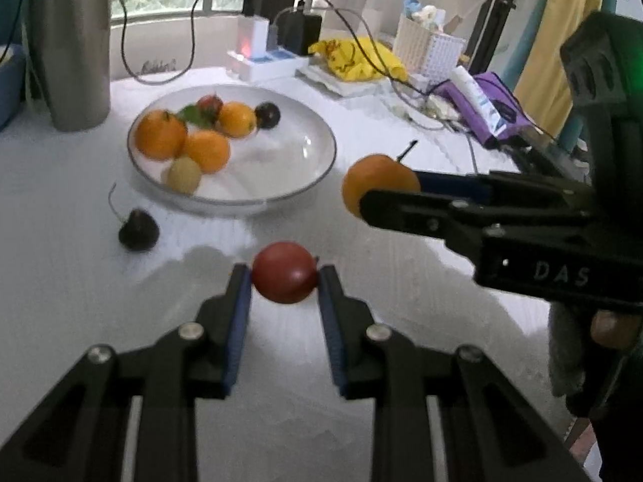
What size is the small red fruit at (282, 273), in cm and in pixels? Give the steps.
Actual span ≈ 2.6 cm
Edges: (251, 273), (316, 273)
Span in pixels = 316 - 251 = 65 px
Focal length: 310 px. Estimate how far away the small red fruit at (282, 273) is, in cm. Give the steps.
Distance from the camera = focal length · actual span / span in pixels = 310 · 2.6 / 65 = 12.4 cm
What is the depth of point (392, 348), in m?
0.070
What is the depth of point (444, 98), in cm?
41.8
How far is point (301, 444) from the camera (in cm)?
11.8
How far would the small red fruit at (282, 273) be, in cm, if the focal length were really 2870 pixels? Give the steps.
Distance from the camera = focal length · actual span / span in pixels = 2870 · 2.6 / 65 = 114.8 cm
